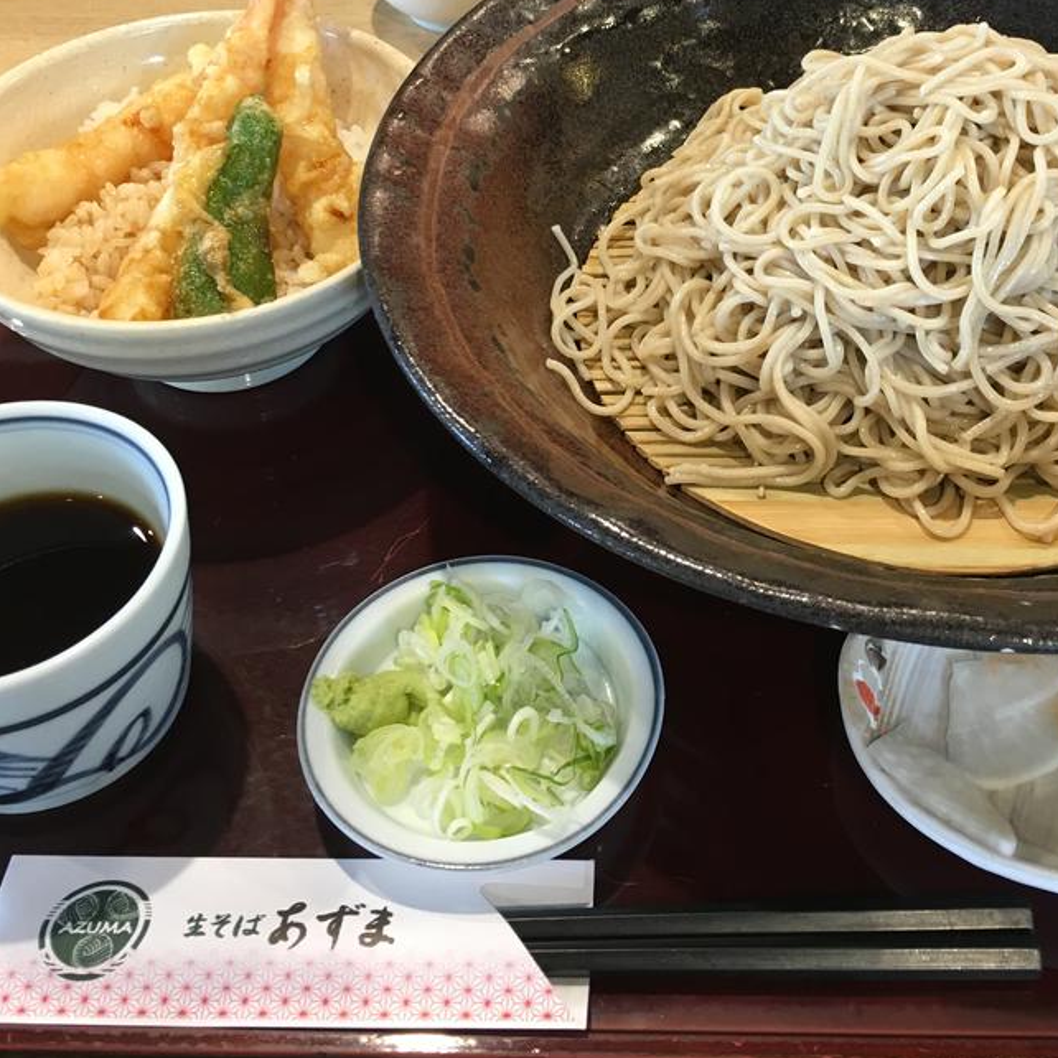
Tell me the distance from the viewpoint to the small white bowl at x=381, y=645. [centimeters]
44.9 cm
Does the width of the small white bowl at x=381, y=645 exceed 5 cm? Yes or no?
yes
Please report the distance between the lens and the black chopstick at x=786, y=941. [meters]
0.411 m
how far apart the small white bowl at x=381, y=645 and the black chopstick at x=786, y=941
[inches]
4.7 in
